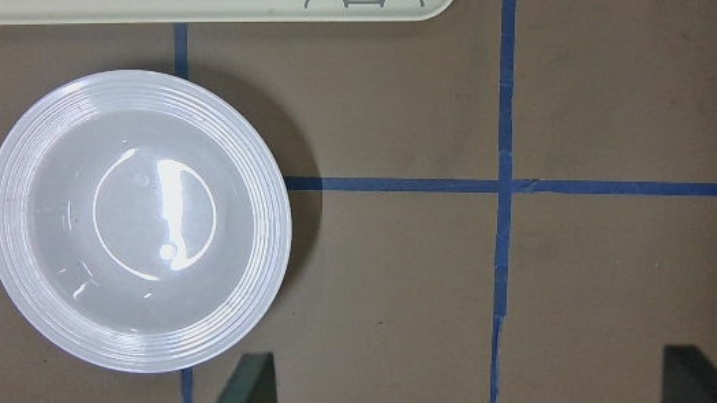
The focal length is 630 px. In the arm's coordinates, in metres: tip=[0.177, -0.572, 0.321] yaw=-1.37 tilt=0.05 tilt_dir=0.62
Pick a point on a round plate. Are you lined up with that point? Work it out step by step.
Round plate: pixel (139, 209)
Where the gripper would land: (445, 191)
Offset right in the image: about -0.234 m
Offset up in the image: about -0.011 m
Image right, in the arm's axes = (cos(yaw), sin(yaw)) = (cos(-1.37), sin(-1.37)) = (0.199, -0.980)
Image up, in the arm's axes = (-sin(yaw), cos(yaw)) = (0.980, 0.199)
Move = offset right * image right + offset up * image up = -0.234 * (0.199, -0.980) + (-0.011) * (0.980, 0.199) = (-0.057, 0.227) m
Goal = tip + move = (0.177, -0.572) + (-0.057, 0.227) = (0.120, -0.345) m
Length of the move = sqrt((-0.057)^2 + 0.227^2) = 0.234 m
Lined up (within 0.02 m)? 0.234 >= 0.02, so no
